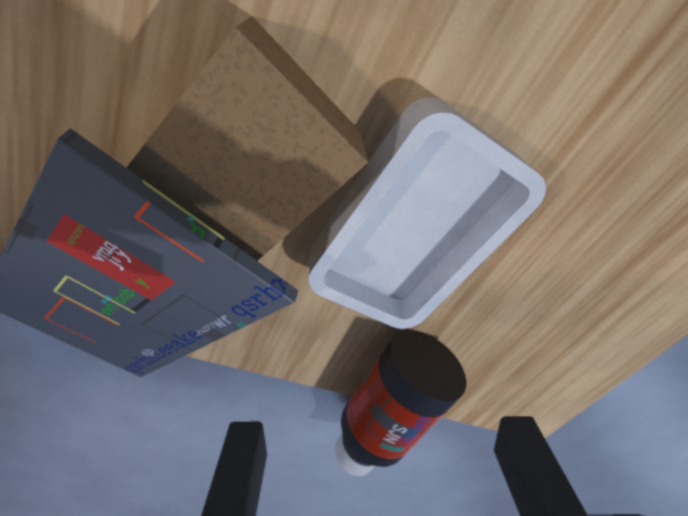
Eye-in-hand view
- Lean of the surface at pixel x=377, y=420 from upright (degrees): 46 deg
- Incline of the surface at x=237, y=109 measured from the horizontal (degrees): 0 deg
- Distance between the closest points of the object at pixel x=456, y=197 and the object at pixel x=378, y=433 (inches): 0.7in
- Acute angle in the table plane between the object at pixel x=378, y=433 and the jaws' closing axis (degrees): 66 deg
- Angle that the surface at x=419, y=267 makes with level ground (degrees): 0 deg
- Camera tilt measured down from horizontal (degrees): 54 deg
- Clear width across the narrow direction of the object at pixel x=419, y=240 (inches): 2.1in
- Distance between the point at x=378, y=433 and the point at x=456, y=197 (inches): 5.4in
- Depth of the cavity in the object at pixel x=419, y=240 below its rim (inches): 0.6in
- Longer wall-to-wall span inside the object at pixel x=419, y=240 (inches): 3.4in
